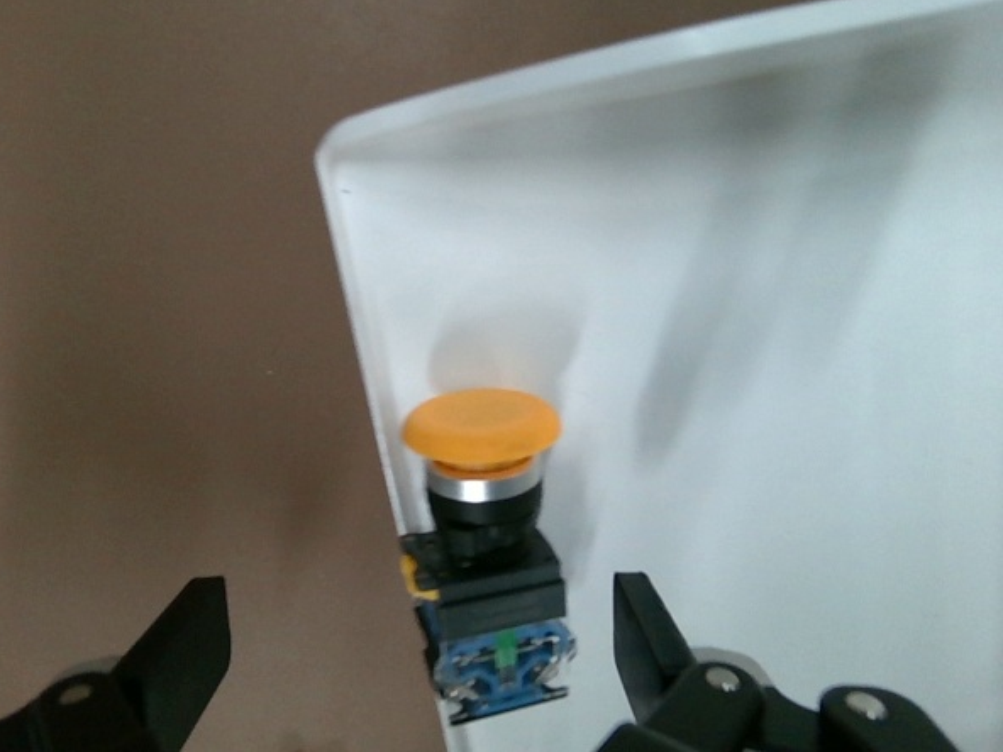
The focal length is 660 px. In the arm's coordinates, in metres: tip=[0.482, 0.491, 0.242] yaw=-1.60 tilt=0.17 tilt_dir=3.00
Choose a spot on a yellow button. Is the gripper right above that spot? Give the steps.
Yellow button: pixel (485, 524)
Where the gripper would land: (421, 586)
Offset right in the picture ≈ 0.016 m
Offset up in the picture ≈ 0.017 m
Picture right, in the arm's axes = (cos(yaw), sin(yaw)) = (cos(-1.60), sin(-1.60)) = (-0.029, -1.000)
Picture up, in the arm's axes = (-sin(yaw), cos(yaw)) = (1.000, -0.029)
Move = offset right · picture right + offset up · picture up = 0.016 · (-0.029, -1.000) + 0.017 · (1.000, -0.029) = (0.017, -0.016) m
Target = tip + move = (0.482, 0.491) + (0.017, -0.016) = (0.499, 0.475) m
Length of the move = √(0.017² + (-0.016)²) = 0.023 m
Lined up (within 0.02 m)? 0.023 ≥ 0.02, so no
